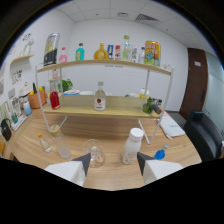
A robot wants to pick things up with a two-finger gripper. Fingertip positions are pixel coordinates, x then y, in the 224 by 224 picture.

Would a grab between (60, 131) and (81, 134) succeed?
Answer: No

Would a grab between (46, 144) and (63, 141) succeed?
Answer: No

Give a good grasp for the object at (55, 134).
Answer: [[49, 139], [64, 132]]

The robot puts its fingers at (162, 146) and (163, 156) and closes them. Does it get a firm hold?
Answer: Yes

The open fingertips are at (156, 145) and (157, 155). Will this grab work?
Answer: No

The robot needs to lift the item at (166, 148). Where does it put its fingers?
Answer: [[158, 148], [166, 153]]

